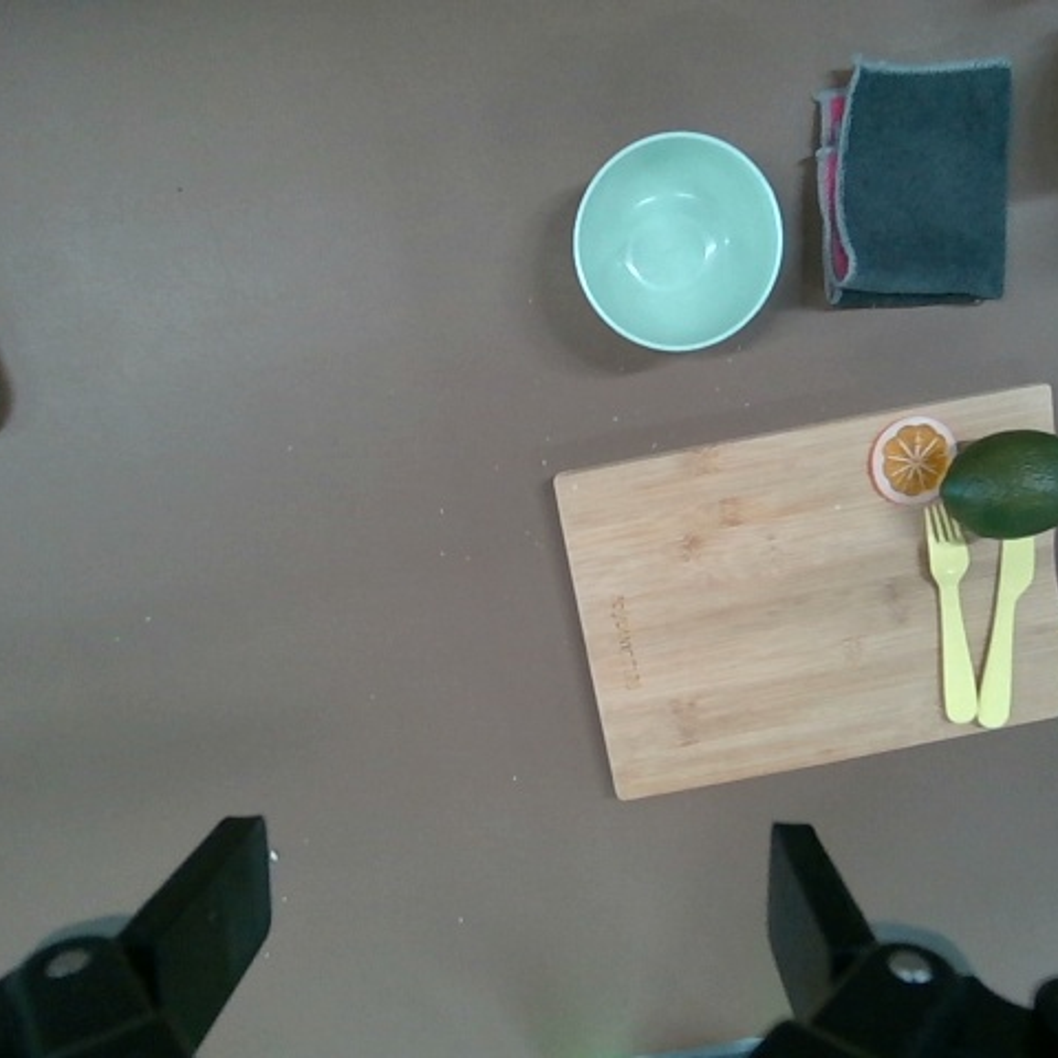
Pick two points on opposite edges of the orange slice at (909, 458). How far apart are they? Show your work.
Real size ≈ 5.8 cm
Endpoints: (892, 501), (927, 417)
Apparent size = √((927 − 892)² + (501 − 417)²) = 91 px
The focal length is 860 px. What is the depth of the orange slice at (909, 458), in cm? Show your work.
Distance from the camera = focal length × real size ÷ apparent size = 860 × 5.8 ÷ 91 = 54.8 cm
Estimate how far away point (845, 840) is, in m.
0.630
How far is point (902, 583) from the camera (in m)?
0.575
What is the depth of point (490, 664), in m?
0.595
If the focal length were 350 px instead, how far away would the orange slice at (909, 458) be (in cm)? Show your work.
Distance from the camera = focal length × real size ÷ apparent size = 350 × 5.8 ÷ 91 = 22.3 cm
